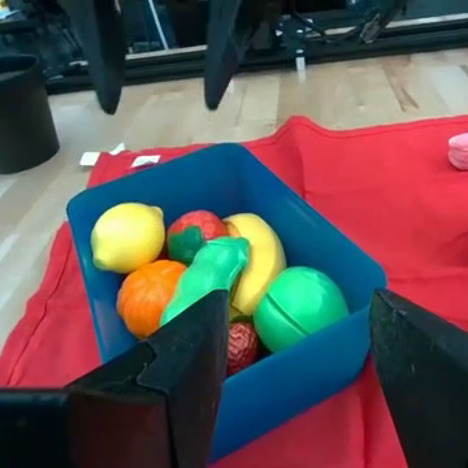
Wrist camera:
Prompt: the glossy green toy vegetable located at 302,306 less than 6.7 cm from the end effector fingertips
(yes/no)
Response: No.

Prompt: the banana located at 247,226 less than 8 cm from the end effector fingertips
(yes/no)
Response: No.

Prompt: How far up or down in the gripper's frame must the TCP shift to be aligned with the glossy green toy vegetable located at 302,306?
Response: Down: 4.7 cm.

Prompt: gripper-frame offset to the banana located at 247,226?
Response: Left: 2.1 cm; down: 3.4 cm; forward: 17.1 cm.

